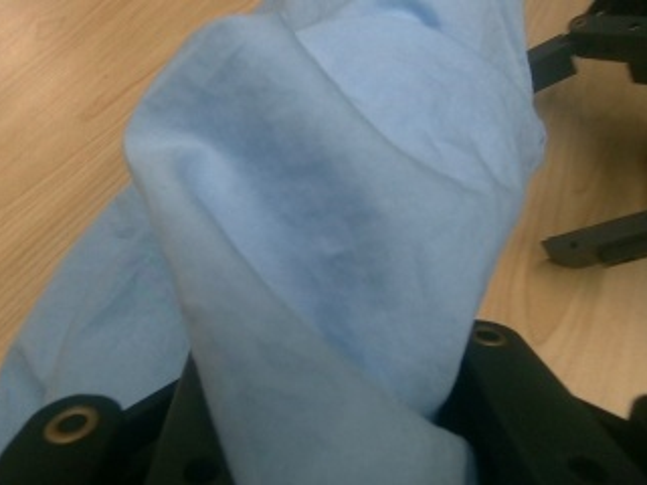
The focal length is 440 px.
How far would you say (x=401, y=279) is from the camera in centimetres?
7.2

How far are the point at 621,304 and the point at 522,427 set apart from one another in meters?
0.182

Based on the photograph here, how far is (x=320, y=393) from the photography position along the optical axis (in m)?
0.060

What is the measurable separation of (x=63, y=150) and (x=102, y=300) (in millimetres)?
79

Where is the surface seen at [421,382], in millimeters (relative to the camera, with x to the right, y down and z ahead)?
(15, 22, 69)

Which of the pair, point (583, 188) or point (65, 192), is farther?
point (583, 188)

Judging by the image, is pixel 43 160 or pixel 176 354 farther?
pixel 43 160

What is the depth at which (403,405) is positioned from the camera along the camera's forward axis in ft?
0.215

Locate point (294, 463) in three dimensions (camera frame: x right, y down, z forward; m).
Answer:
(-0.004, 0.028, 0.055)

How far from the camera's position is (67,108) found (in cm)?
20.0

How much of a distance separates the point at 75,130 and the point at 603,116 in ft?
0.937

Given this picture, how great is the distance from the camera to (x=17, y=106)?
195 millimetres

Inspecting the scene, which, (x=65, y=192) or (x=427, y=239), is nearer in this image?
(x=427, y=239)

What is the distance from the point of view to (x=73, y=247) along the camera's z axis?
16.7 cm

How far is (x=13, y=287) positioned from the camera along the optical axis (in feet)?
0.514

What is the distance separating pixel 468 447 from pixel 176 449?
4.1 cm

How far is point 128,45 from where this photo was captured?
8.88 inches
